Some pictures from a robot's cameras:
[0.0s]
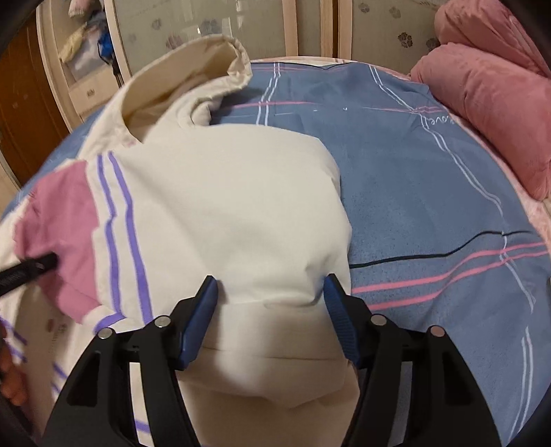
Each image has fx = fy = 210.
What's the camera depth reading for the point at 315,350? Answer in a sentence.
Along the camera's viewing axis, the point at 315,350 is 0.096 m out.
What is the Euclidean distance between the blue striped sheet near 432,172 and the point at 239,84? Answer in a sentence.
distance from the blue striped sheet near 432,172 to the point at 239,84 is roughly 0.368 m
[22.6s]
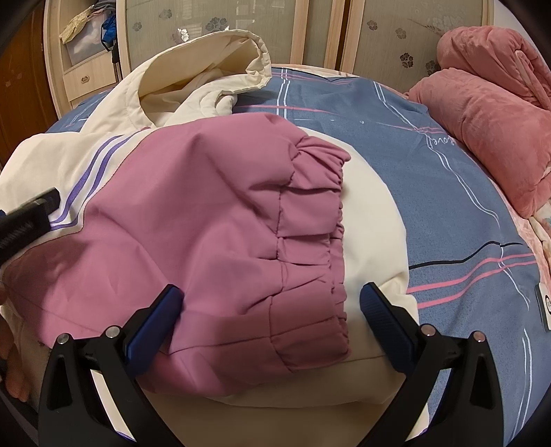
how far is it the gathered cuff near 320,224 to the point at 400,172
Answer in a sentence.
The segment joining the gathered cuff near 320,224 and the point at 400,172 has a length of 0.230 m.
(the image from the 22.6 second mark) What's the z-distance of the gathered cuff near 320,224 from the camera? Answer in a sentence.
Along the camera's viewing axis, the gathered cuff near 320,224 is 0.101 m out.
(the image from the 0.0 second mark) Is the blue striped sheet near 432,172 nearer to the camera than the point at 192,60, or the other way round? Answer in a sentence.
In the comparison between the point at 192,60 and the blue striped sheet near 432,172, the closer to the camera is the blue striped sheet near 432,172.
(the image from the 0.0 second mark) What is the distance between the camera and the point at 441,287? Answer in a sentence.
The estimated depth of the point at 441,287 from the camera is 0.132 m.
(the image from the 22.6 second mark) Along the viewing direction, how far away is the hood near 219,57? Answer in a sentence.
The estimated depth of the hood near 219,57 from the camera is 0.297 m.
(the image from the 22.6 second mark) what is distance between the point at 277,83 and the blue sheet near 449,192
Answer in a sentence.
Measured in 3D, the distance from the point at 277,83 to the blue sheet near 449,192 is 0.484 m.
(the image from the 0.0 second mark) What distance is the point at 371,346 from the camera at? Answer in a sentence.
Measured from the camera, the point at 371,346 is 0.063 m away.
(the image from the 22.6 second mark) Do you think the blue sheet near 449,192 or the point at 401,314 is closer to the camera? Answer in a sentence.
From the camera's viewpoint, the closer of the blue sheet near 449,192 and the point at 401,314 is the point at 401,314.
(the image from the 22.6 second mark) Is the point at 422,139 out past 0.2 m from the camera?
Yep
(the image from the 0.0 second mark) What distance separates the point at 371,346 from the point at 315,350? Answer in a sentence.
The point at 315,350 lies at a distance from the point at 371,346 of about 0.041 m.
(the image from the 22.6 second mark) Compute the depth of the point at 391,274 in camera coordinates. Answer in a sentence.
The point at 391,274 appears at a camera distance of 0.105 m.
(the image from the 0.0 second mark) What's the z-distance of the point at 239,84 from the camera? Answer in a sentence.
The camera is separated from the point at 239,84 by 0.354 m.
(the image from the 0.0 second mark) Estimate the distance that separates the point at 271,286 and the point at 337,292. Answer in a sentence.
The real-world distance between the point at 271,286 and the point at 337,292 is approximately 0.035 m.
